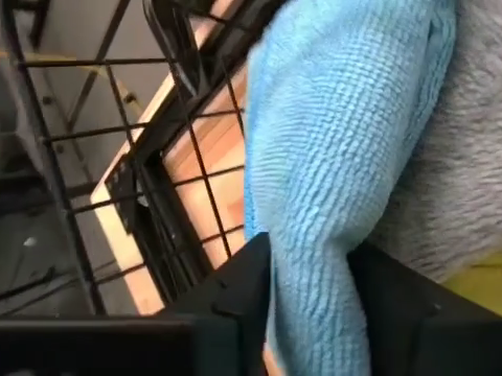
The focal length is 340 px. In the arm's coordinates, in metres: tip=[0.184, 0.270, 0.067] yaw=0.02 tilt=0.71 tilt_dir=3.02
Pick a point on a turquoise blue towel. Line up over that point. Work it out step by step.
Turquoise blue towel: pixel (307, 282)
Spot straight below the gripper: (398, 202)
Offset right in the image ≈ 0.018 m (as if seen from straight overhead; perspective puts the point's pixel left of the landing spot)
Offset up in the image ≈ 0.007 m (as if seen from straight overhead; perspective puts the point's pixel below the landing spot)
Image right, in the arm's axes = (cos(yaw), sin(yaw)) = (cos(0.02), sin(0.02)) = (1.000, 0.020)
Image up, in the arm's axes = (-sin(yaw), cos(yaw)) = (-0.020, 1.000)
Move = offset right × image right + offset up × image up = 0.018 × (1.000, 0.020) + 0.007 × (-0.020, 1.000) = (0.018, 0.007) m
Target = tip + move = (0.184, 0.270) + (0.018, 0.007) = (0.202, 0.277) m
Length of the move = √(0.018² + 0.007²) = 0.019 m
Lined up before moving (within 0.02 m)? 0.019 < 0.02, so yes
